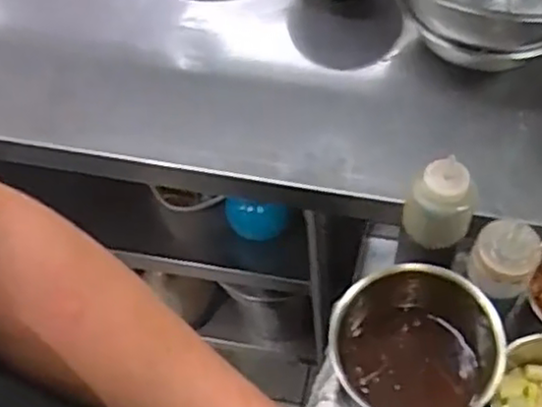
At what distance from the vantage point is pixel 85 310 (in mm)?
373

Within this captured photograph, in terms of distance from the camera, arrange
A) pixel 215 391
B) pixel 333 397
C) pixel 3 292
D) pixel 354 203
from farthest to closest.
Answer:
1. pixel 354 203
2. pixel 333 397
3. pixel 215 391
4. pixel 3 292

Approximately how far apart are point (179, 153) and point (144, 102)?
0.102m

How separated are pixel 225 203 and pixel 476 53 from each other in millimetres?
464

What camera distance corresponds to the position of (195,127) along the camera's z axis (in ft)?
2.728

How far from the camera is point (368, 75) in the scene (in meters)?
0.868

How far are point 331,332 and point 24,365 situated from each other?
353mm

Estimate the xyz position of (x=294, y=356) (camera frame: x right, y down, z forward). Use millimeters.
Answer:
(48, 301, 1359)

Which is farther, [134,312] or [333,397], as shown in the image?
[333,397]

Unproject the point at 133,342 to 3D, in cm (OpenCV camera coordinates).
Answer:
(-7.4, 7.6, 38.3)

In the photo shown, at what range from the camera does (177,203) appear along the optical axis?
1101 millimetres

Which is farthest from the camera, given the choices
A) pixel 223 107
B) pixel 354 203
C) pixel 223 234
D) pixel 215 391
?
pixel 223 234

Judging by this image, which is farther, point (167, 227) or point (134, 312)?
point (167, 227)

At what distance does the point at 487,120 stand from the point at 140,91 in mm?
425

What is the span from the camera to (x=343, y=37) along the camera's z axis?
914 millimetres

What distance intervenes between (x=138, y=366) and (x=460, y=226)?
35.5cm

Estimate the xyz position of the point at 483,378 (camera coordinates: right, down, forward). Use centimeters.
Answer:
(19.3, 16.0, 61.3)

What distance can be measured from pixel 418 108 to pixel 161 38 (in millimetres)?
360

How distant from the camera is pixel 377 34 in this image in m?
0.899

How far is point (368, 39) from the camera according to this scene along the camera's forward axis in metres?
0.904

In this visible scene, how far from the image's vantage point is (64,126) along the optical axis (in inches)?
32.78

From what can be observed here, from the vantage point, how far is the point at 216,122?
0.836m
